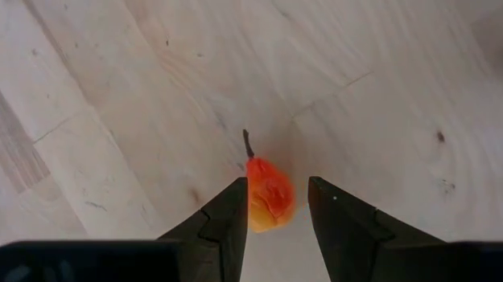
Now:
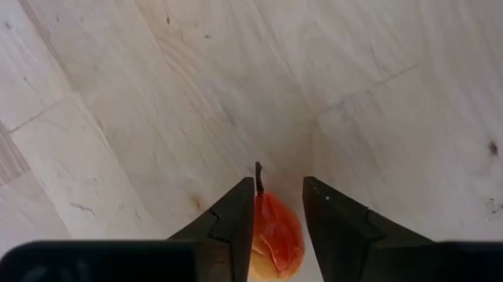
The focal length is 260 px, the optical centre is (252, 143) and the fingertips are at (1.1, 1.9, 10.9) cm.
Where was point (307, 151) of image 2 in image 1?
[287, 146]
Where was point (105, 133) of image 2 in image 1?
[116, 140]
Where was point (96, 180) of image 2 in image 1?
[107, 180]
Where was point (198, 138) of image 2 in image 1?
[195, 141]
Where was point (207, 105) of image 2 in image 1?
[201, 112]
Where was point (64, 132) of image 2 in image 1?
[80, 140]
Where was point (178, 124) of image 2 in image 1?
[177, 130]
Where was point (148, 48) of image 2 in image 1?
[151, 66]
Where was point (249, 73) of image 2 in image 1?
[235, 84]
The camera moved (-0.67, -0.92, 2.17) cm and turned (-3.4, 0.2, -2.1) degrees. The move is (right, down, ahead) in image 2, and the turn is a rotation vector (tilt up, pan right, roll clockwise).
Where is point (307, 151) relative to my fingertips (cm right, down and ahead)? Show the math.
Match in image 1: (287, 146)
Lens distortion: small
With the camera's turn undone = (287, 146) rotated by (3.4, -0.2, 2.1) degrees = (286, 132)
Shift in x = 286 - 307 = -21 px
Pixels from centre = 286 - 252 = 34 px
Depth = (focal length * move right - pixels from centre * move ahead) / shift = (260 * (-0.67) - 34 * 2.17) / (-21) = (-174.2 - 73.78) / (-21) = -247.98 / (-21) = 11.8 cm
Right of the camera = (x - centre x) * depth / focal length = (307 - 252) * 11.8 / 260 = 2.5 cm
Down from the camera = (y - centre y) * depth / focal length = (151 - 143) * 11.8 / 260 = 0.4 cm
From the fingertips = (right, down, depth) - fingertips = (2.5, 0.4, 11.8) - (1.1, 1.9, 10.9) = (1.4, -1.5, 0.9) cm
Would the fingertips close on that exact spot? maybe
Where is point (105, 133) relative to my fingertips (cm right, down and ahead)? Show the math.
Match in image 1: (116, 140)
Lens distortion: small
With the camera's turn undone = (116, 140) rotated by (3.4, -0.2, 2.1) degrees = (115, 119)
Shift in y = 119 - 133 = -14 px
Pixels from centre = 119 - 143 = -24 px
Depth = (focal length * move down - pixels from centre * move ahead) / shift = (260 * (-0.92) - (-24) * 2.17) / (-14) = (-239.2 - (-52.08)) / (-14) = -187.12 / (-14) = 13.4 cm
Right of the camera = (x - centre x) * depth / focal length = (105 - 252) * 13.4 / 260 = -7.6 cm
Down from the camera = (y - centre y) * depth / focal length = (133 - 143) * 13.4 / 260 = -0.5 cm
From the fingertips = (right, down, depth) - fingertips = (-7.6, -0.5, 13.4) - (1.1, 1.9, 10.9) = (-8.7, -2.4, 2.5) cm
Would the fingertips close on that exact spot? no
